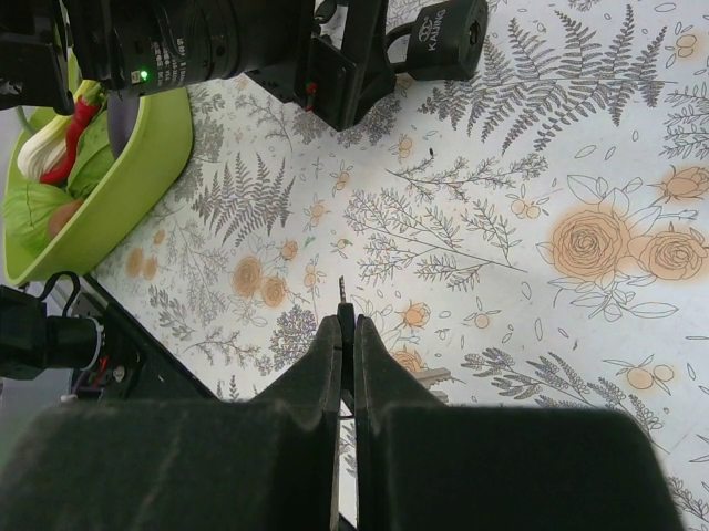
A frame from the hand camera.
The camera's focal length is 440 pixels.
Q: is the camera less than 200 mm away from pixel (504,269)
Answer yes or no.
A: No
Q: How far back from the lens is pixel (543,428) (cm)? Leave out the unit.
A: 3.3
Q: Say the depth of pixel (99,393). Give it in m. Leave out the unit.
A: 0.533
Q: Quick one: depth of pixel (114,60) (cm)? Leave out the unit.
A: 21.0
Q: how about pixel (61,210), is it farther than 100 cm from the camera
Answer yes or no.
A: No
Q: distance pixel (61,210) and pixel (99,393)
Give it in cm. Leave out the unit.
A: 23.6
